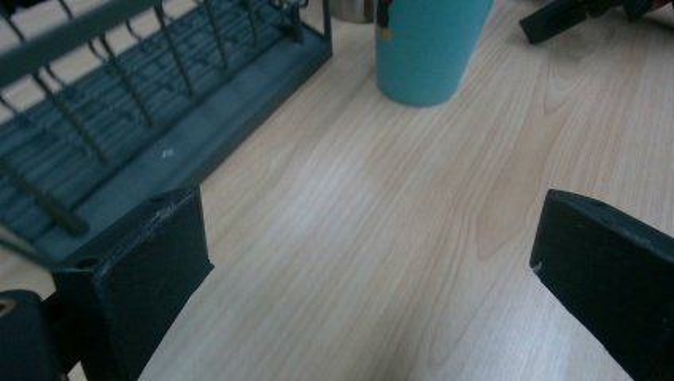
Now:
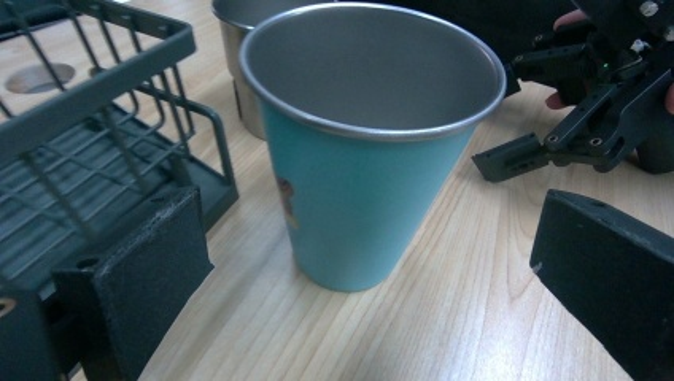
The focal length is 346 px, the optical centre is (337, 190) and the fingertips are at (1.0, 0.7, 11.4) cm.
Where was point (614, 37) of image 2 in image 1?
out of view
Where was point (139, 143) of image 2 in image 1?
[262, 6]
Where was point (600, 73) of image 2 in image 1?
out of view
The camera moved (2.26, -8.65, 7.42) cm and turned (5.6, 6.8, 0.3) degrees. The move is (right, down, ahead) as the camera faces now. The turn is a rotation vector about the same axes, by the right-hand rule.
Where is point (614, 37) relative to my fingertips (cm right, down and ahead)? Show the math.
Match in image 1: out of view, so can't triangulate
Depth by eye ≈ 19.6 cm
Right of the camera ≈ 15.9 cm
Down from the camera ≈ -8.8 cm
Offset = (right, down, depth) - fingertips = (15.9, -8.8, 19.6) - (1.0, 0.7, 11.4) = (14.9, -9.5, 8.2) cm
Between the fingers? no
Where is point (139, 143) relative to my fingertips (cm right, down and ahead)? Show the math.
Match in image 1: (262, 6)
Lens distortion: small
Without the rotation = (262, 6) rotated by (-5.6, -6.8, -0.3) degrees = (221, 43)
Parallax in y = 43 - 143 = -100 px
Pixels from centre = 43 - 190 = -147 px
Depth = (focal length * move down - pixels from centre * move ahead) / parallax = (346 * (-8.65) - (-147) * 7.42) / (-100) = (-2992.9 - (-1090.74)) / (-100) = -1902.16 / (-100) = 19.0 cm
Right of the camera = (x - centre x) * depth / focal length = (139 - 337) * 19.0 / 346 = -10.9 cm
Down from the camera = (y - centre y) * depth / focal length = (143 - 190) * 19.0 / 346 = -2.6 cm
Offset = (right, down, depth) - fingertips = (-10.9, -2.6, 19.0) - (1.0, 0.7, 11.4) = (-11.9, -3.3, 7.6) cm
Between the fingers? no
